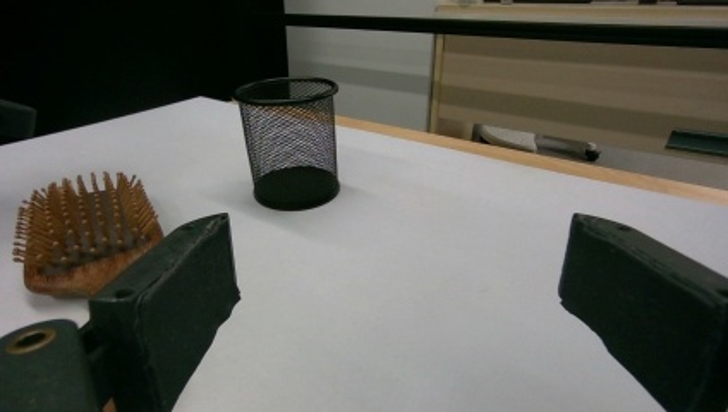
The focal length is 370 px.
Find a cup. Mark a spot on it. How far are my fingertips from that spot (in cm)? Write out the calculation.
Where the fingertips would meet: at (392, 227), depth ≈ 11.2 cm
Cup: at (287, 103), depth ≈ 28.8 cm
Ahead = object depth − fingertip depth = 28.8 − 11.2 = 17.6 cm
Right of the fingertips ≈ -6.7 cm
Down from the fingertips ≈ -8.5 cm
Distance = √(ahead² + right² + down²) = √(17.6² + (-6.7)² + (-8.5)²) = 20.7 cm
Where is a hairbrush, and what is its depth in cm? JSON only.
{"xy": [86, 229], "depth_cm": 26.0}
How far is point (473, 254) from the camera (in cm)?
27.8
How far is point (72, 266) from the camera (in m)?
0.237
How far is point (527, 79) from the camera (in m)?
1.326
